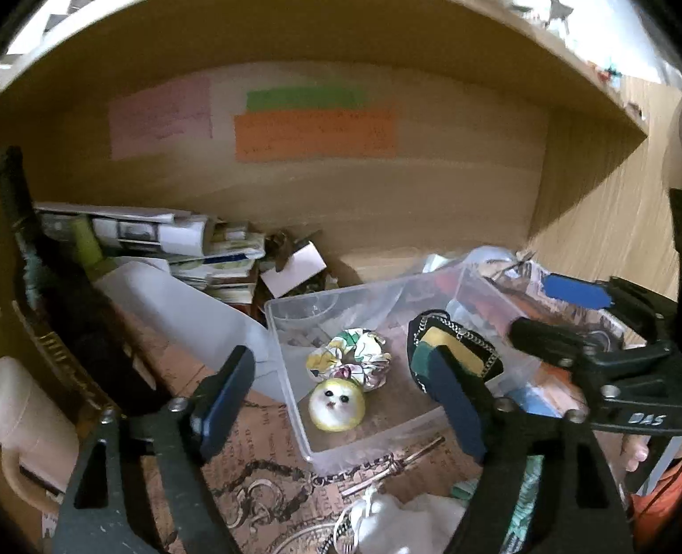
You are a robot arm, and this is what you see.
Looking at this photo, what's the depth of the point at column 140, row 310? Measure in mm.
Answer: Maybe 187 mm.
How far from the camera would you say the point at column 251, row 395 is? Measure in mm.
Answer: About 218 mm from the camera.
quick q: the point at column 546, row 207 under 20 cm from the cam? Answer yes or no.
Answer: no
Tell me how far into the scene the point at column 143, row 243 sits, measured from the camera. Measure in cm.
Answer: 19.0 cm from the camera.
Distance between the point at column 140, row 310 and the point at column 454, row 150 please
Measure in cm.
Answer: Roughly 43.1 cm.
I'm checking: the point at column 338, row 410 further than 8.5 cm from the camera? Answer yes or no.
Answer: yes
